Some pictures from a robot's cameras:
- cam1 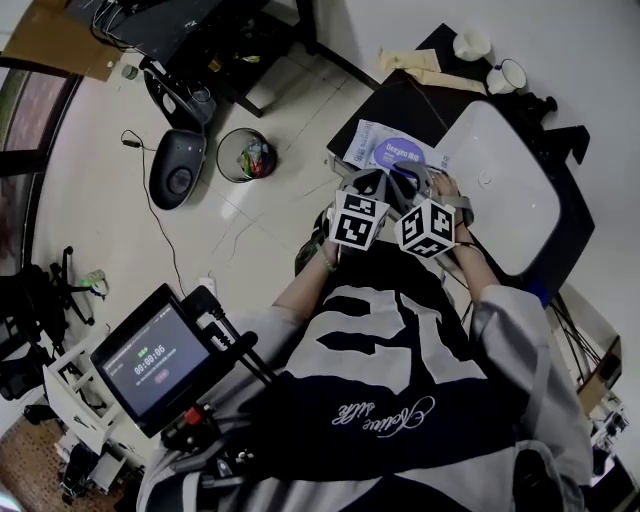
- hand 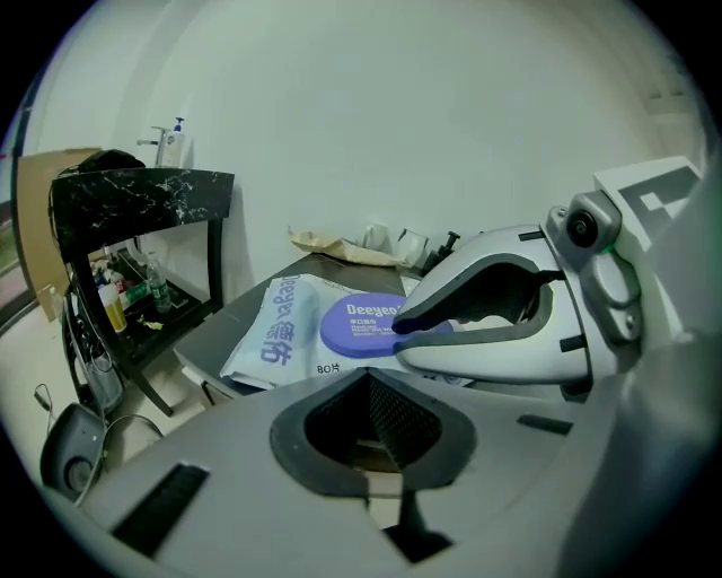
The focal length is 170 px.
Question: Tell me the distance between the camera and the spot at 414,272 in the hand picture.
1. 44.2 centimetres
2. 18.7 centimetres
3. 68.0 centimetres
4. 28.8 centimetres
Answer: 1

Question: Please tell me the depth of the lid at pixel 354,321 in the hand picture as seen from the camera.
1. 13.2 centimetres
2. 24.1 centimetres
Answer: 1

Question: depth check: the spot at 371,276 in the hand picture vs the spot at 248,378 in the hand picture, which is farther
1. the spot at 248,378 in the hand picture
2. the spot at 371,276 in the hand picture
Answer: 2

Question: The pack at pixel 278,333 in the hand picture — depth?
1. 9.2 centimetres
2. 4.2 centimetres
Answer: 1

